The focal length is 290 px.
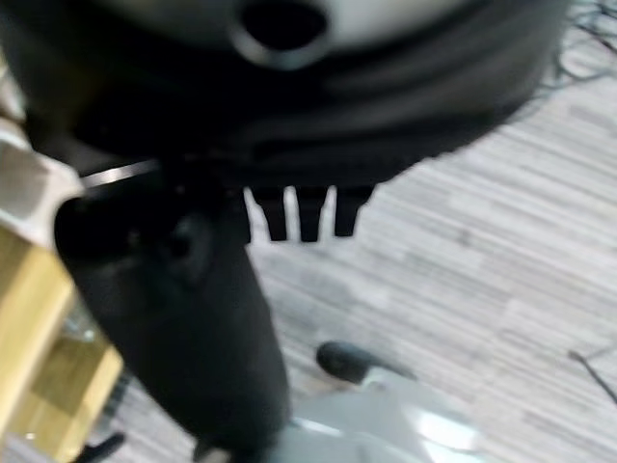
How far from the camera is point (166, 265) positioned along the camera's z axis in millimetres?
56

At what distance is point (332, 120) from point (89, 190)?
0.052 meters

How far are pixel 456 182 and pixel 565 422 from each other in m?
0.472

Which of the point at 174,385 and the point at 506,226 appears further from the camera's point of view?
the point at 506,226

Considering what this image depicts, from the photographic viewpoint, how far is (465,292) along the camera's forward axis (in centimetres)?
55.5

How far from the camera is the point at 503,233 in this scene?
56.7 cm

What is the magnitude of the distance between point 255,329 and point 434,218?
57.2cm

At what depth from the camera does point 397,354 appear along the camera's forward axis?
54.8cm

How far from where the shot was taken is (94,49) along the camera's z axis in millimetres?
41

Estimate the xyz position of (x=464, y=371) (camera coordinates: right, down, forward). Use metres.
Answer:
(0.283, 0.243, 0.534)

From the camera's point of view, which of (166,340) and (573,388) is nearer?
(166,340)

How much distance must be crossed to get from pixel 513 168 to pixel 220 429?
0.688 m

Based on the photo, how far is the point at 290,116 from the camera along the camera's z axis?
0.048 meters

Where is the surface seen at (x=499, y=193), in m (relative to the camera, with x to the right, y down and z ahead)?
(0.377, -0.092, 0.579)

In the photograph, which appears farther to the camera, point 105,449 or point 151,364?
point 105,449

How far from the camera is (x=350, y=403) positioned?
20.4cm

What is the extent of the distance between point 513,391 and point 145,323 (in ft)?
2.167

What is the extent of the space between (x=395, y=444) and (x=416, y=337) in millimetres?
414

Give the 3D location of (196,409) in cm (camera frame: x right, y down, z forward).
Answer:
(-3.2, 4.8, 8.2)

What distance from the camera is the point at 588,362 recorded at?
51.7 centimetres

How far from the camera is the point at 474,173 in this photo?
0.588 m
